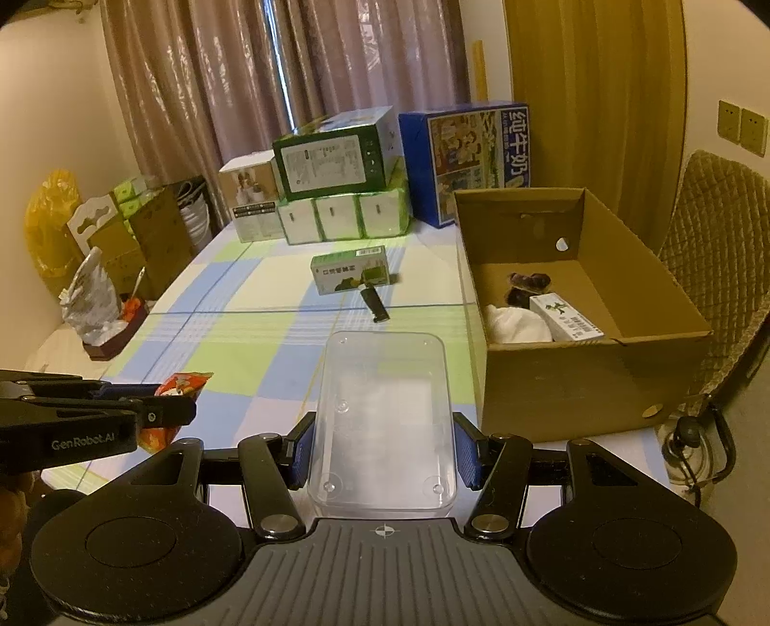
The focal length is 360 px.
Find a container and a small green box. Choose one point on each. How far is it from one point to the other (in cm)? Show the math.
Container: pixel (383, 446), depth: about 12.1 cm
Small green box: pixel (346, 270), depth: about 54.8 cm
Offset across the image: about 14.7 cm
Depth offset = 54.8 - 12.1 = 42.7 cm
Straight-line distance = sqrt(offset across the image^2 + depth offset^2) = sqrt(14.7^2 + 42.7^2) = 45.2 cm
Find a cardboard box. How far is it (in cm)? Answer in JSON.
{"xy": [626, 379], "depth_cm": 25.3}
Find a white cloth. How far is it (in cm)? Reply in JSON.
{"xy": [509, 324], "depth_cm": 38.5}
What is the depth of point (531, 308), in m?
0.46
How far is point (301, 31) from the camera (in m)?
1.15
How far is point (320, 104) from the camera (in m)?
1.40
